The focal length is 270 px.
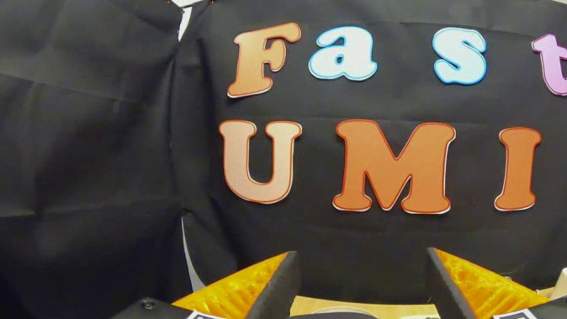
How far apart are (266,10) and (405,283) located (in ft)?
3.985

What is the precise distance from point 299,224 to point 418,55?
0.714 m

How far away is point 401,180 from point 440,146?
0.155m

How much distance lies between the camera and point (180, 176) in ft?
3.526

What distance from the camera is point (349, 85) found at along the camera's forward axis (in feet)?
2.541

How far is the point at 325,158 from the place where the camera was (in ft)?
2.635

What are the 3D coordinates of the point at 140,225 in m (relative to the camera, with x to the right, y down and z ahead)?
(-0.545, 0.275, 0.869)

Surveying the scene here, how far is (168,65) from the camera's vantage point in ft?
3.447

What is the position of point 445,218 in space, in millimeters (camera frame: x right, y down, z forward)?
(445, 202, 645)

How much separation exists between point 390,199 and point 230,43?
2.853ft

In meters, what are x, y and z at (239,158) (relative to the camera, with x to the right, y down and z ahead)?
(-0.157, -0.002, 0.944)

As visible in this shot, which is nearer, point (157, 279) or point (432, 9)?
point (432, 9)

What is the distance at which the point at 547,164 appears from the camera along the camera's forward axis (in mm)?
508

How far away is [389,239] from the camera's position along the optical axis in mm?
715

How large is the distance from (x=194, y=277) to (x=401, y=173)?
103.2cm

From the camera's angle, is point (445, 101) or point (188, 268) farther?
point (188, 268)

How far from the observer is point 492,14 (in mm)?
568

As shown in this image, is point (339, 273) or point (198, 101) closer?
point (339, 273)

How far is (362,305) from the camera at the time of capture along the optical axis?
0.689m

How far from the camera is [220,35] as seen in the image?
3.234 ft

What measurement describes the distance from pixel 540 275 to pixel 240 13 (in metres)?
1.594
